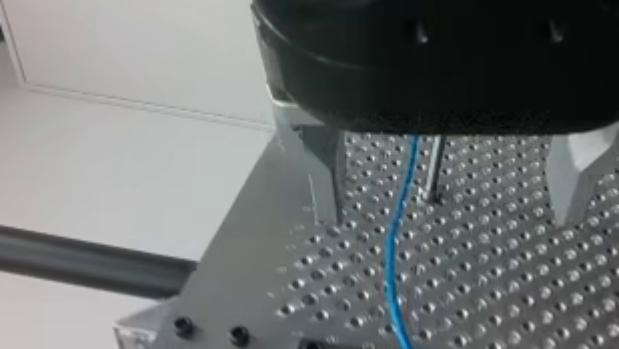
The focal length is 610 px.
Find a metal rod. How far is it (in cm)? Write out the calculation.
Pixel: (15, 251)
Endpoints: (77, 283), (84, 244)
Apparent span = sqrt((84 - 77)^2 + (283 - 244)^2) = 40 px
True span ≈ 2.6 cm
Depth = focal length * true span / apparent span = 610 * 2.6 / 40 = 39.6 cm
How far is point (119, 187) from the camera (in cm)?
141.6
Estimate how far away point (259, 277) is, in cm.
37.0
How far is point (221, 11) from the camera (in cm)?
146.4
